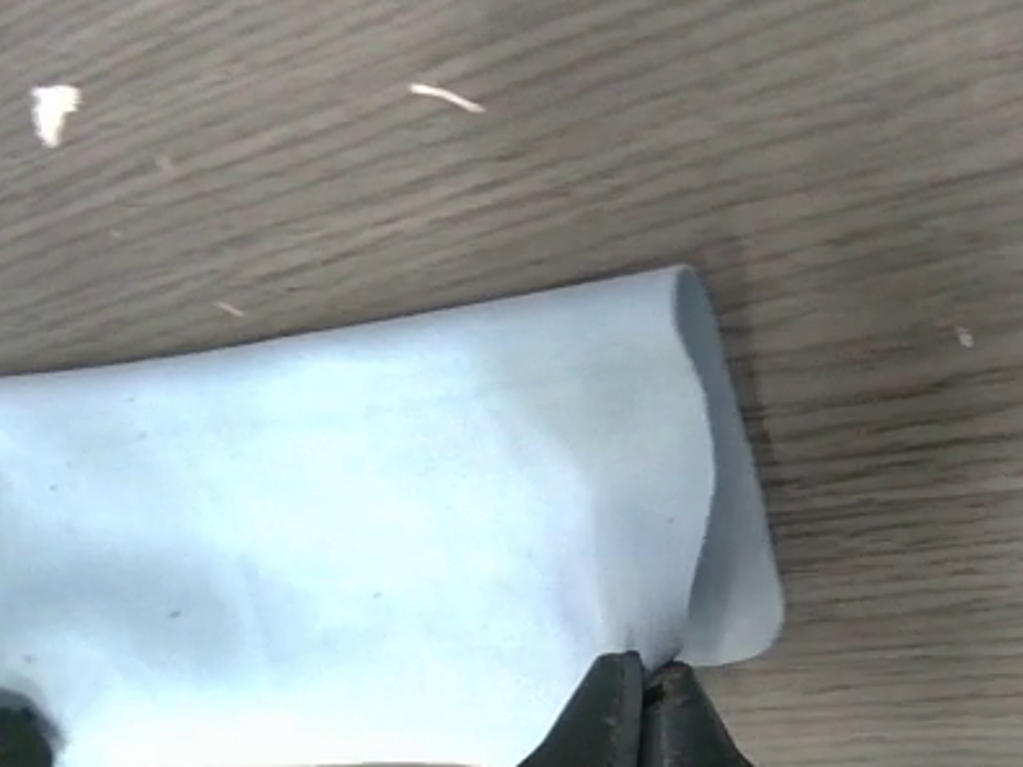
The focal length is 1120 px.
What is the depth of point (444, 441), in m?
0.156
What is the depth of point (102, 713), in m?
0.188
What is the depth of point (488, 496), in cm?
15.7
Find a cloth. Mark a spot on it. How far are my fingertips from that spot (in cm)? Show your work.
Where the fingertips would meet: at (637, 686), depth ≈ 14.9 cm
Cloth: at (327, 537), depth ≈ 16.9 cm
Forward = object depth - fingertip depth = 16.9 - 14.9 = 2.0 cm
Right of the fingertips ≈ -4.7 cm
Down from the fingertips ≈ -2.0 cm
Total distance = sqrt(forward^2 + right^2 + down^2) = sqrt(2.0^2 + (-4.7)^2 + (-2.0)^2) = 5.5 cm
